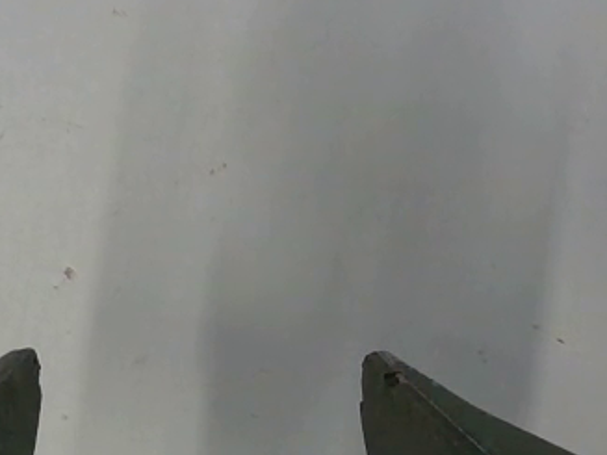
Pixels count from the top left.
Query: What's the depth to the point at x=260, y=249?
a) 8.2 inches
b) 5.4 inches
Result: a)
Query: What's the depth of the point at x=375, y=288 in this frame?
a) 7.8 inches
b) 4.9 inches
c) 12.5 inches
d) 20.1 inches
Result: a)
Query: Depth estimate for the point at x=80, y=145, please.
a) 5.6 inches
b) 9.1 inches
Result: b)
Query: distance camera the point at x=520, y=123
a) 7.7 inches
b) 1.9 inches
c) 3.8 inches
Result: a)
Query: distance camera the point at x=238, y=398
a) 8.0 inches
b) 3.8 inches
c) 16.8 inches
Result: a)
